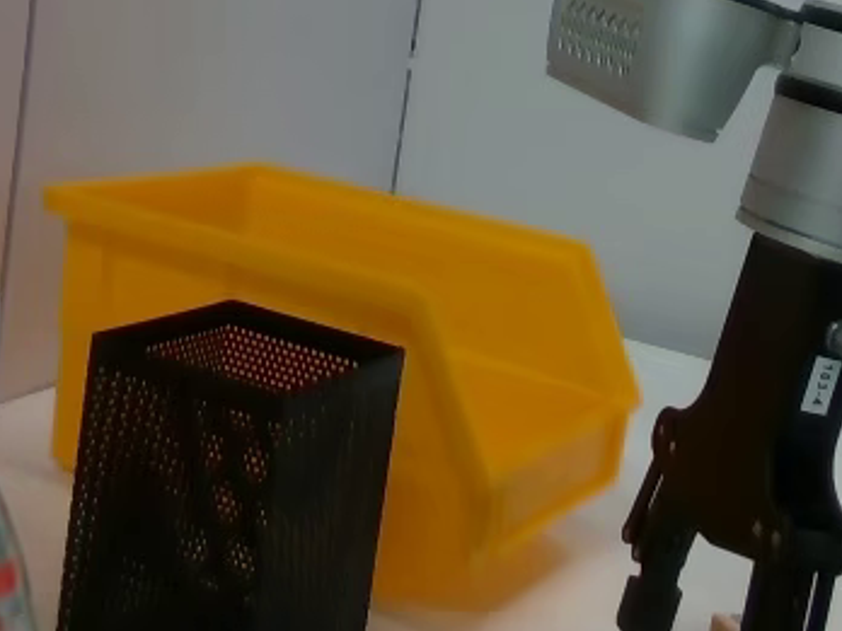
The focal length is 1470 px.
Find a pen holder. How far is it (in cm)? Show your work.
Pixel: (238, 421)
Opposite edges: (76, 485), (378, 523)
Span in the image = √((378 - 76)² + (523 - 485)²) = 304 px
Physical span ≈ 9.6 cm
Distance = focal length · physical span / span in the image = 1470 · 9.6 / 304 = 46.4 cm
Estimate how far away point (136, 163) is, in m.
0.753
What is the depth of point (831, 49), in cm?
43.7
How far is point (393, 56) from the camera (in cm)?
100.4
